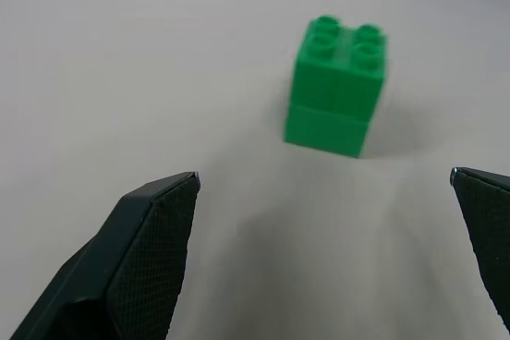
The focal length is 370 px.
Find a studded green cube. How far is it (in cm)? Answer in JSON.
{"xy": [336, 86], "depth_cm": 13.0}
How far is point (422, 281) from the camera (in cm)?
10.9
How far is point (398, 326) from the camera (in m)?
0.100
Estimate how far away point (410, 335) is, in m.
0.098
